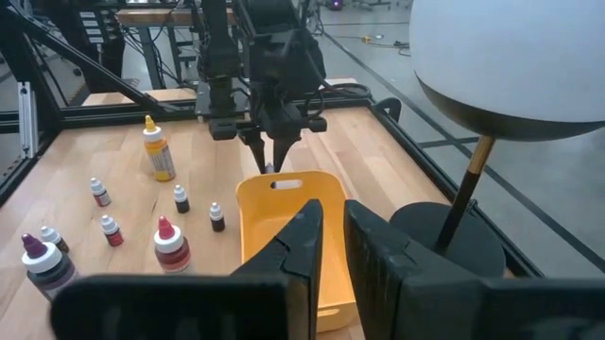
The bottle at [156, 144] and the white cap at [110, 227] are 14.9cm apart.
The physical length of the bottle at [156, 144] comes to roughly 11.7cm.
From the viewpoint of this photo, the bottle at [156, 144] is 49.6cm away.
